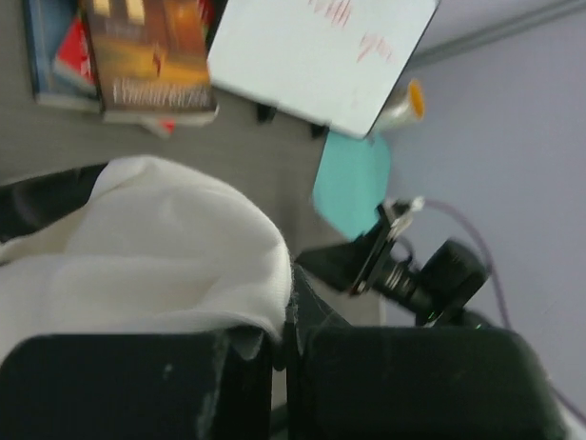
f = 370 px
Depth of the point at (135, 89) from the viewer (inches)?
Roughly 15.3 inches.

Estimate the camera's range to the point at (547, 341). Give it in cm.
73.5 centimeters.

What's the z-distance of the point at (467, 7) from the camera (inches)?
I'd say 29.6 inches.

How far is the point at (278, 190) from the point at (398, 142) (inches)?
It comes to 17.9 inches.

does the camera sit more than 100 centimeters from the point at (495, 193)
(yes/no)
No

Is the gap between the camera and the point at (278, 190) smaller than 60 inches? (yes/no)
Yes

